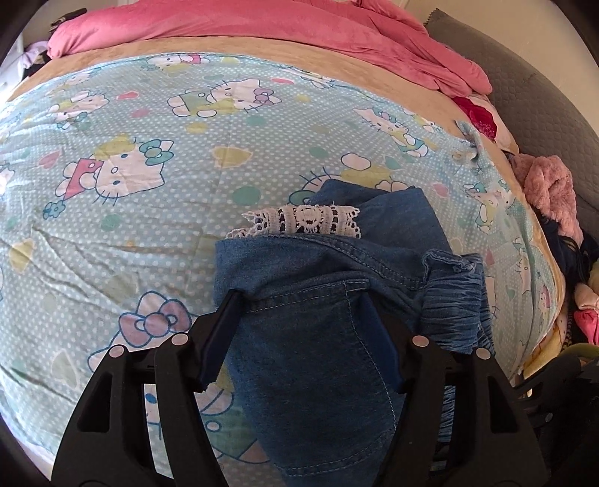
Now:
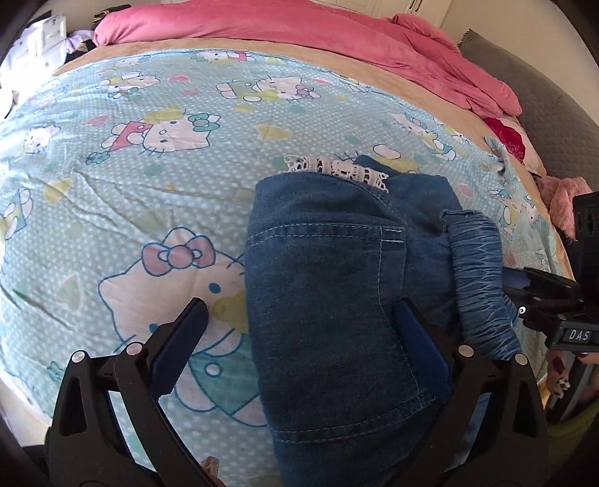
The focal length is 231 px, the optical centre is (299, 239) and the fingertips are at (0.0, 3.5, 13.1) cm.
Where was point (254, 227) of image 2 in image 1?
[221, 300]
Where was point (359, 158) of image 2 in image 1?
[326, 183]
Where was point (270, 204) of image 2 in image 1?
[233, 276]
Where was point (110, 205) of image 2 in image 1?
[76, 272]
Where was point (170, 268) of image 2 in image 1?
[149, 337]
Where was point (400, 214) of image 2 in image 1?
[374, 263]
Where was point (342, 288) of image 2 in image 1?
[318, 348]
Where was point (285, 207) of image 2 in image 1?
[249, 279]
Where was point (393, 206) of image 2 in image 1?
[366, 257]
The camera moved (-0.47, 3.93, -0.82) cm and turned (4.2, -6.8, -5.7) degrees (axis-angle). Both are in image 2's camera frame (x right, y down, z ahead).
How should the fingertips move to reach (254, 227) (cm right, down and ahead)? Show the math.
Same point in image 1: (221, 300)
Lens distortion: small
Without the rotation = (221, 300) rotated by (-4.2, 6.8, 5.7) degrees = (243, 309)
Parallax in y = 309 - 227 = 82 px
Pixels from centre = 309 - 239 = 70 px
Depth = (focal length * move down - pixels from centre * move ahead) / parallax = (231 * 3.93 - 70 * (-0.82)) / 82 = (907.83 - (-57.4)) / 82 = 965.23 / 82 = 11.8 cm
Right of the camera = (x - centre x) * depth / focal length = (254 - 299) * 11.8 / 231 = -2.3 cm
Down from the camera = (y - centre y) * depth / focal length = (227 - 239) * 11.8 / 231 = -0.6 cm
Offset = (right, down, depth) - fingertips = (-2.3, -0.6, 11.8) - (0.0, 3.5, 13.1) = (-2.3, -4.1, -1.3) cm
Between the fingers? no
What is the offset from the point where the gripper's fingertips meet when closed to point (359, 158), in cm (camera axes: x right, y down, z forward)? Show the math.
Same point in image 1: (326, 183)
Lens distortion: too large to triangulate
Estimated depth ~ 17.8 cm
Right of the camera ~ 4.9 cm
Down from the camera ~ -6.6 cm
Offset = (right, down, depth) - fingertips = (4.9, -6.6, 17.8) - (0.0, 3.5, 13.1) = (4.9, -10.1, 4.7) cm
Between the fingers? no
